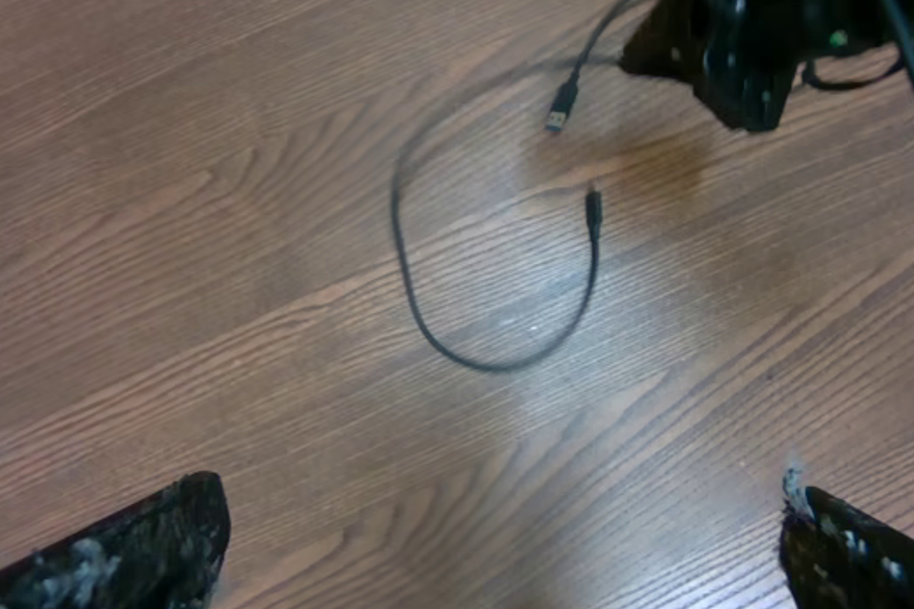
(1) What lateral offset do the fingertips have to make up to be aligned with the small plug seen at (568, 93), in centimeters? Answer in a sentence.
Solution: Laterally, the small plug seen at (568, 93) lies away from the gripper tips by 4.2 cm right.
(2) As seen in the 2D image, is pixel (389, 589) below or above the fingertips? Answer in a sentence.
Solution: In the 2D image, pixel (389, 589) is below the fingertips.
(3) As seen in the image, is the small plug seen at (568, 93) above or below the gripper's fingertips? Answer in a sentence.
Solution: The small plug seen at (568, 93) appears above the gripper's fingertips in the image.
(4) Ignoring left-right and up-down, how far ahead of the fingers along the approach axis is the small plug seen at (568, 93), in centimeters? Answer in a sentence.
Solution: The forward offset of the small plug seen at (568, 93) from the gripper's fingertips along the approach axis is 39.7 cm.
